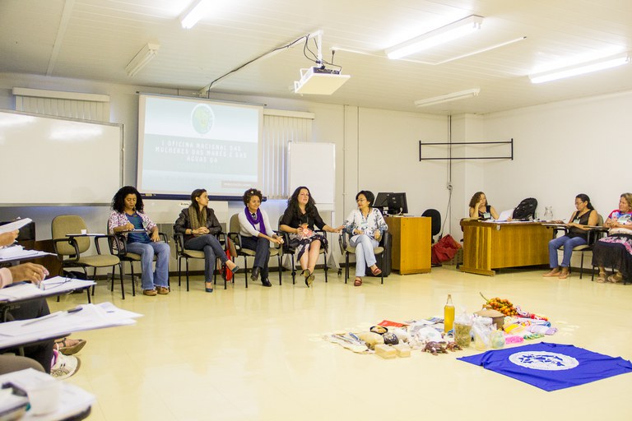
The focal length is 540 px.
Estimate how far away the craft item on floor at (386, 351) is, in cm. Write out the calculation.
Endpoints: (374, 349), (396, 353)
Actual size ~ 14.8 cm
Size in the image = sqrt((396 - 374)**2 + (353 - 349)**2) = 22 px
Distance = focal length * actual size / size in the image = 540 * 14.8 / 22 = 363.3 cm
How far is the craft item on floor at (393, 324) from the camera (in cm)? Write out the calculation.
Endpoints: (378, 323), (408, 324)
Actual size ~ 24.6 cm
Size in the image = sqrt((408 - 378)**2 + (324 - 323)**2) = 30 px
Distance = focal length * actual size / size in the image = 540 * 24.6 / 30 = 442.8 cm
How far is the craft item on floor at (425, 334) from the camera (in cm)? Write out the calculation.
Endpoints: (408, 339), (443, 339)
Actual size ~ 26.0 cm
Size in the image = 443 - 408 = 35 px
Distance = focal length * actual size / size in the image = 540 * 26.0 / 35 = 401.1 cm
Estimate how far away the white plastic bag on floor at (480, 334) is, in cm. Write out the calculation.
Endpoints: (482, 317), (479, 349)
Actual size ~ 23.0 cm
Size in the image = sqrt((482 - 479)**2 + (349 - 317)**2) = 32 px
Distance = focal length * actual size / size in the image = 540 * 23.0 / 32 = 388.1 cm
